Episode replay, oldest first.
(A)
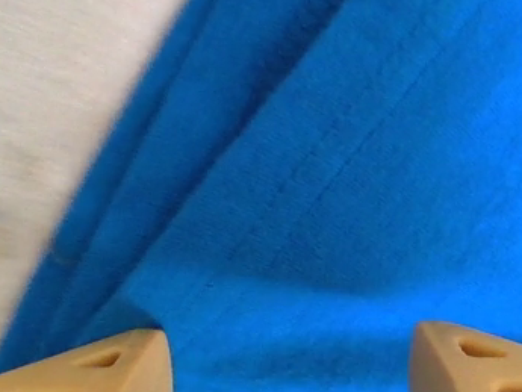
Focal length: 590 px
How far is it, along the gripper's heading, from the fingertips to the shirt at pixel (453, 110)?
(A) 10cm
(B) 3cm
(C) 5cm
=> B
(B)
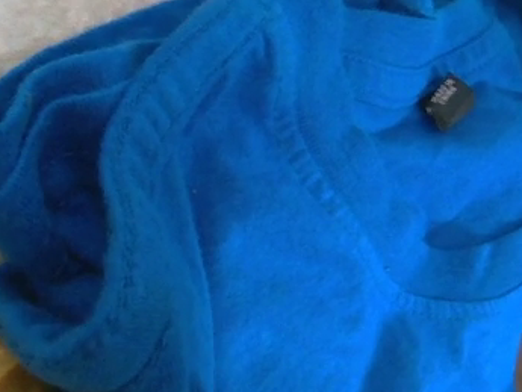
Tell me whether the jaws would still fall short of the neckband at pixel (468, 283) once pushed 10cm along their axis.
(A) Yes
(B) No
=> B
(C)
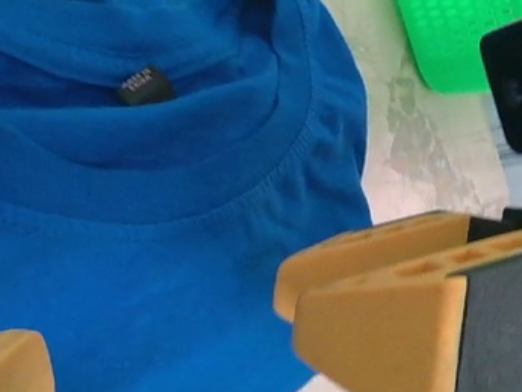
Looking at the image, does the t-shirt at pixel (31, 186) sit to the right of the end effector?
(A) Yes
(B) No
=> B
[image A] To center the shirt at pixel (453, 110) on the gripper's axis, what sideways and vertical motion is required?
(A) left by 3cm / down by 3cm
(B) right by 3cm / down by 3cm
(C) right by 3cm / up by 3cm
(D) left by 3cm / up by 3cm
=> C
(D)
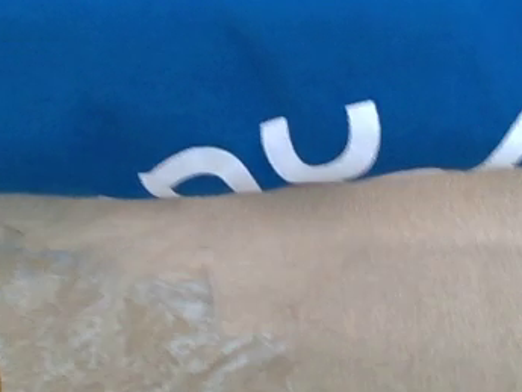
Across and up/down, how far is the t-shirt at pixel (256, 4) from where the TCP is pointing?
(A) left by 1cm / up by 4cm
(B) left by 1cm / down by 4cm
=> A
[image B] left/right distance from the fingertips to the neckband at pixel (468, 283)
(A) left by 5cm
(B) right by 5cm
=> B
